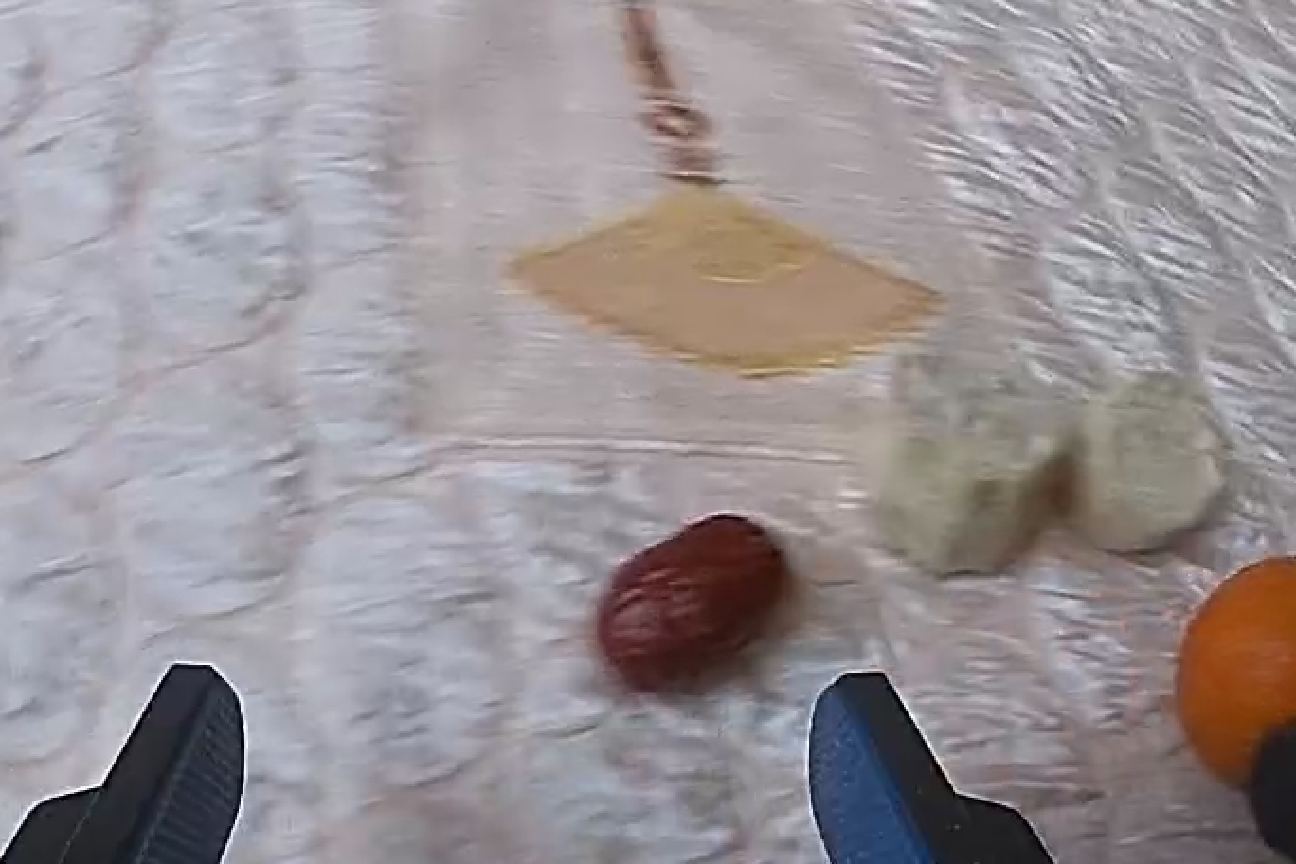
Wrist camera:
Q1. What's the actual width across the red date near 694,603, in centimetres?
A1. 2.0 centimetres

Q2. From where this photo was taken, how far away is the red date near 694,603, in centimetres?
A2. 15.1 centimetres

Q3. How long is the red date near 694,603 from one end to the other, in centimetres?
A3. 3.0 centimetres

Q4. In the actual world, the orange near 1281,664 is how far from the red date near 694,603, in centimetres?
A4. 8.0 centimetres

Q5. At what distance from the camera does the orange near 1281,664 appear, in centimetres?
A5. 12.6 centimetres

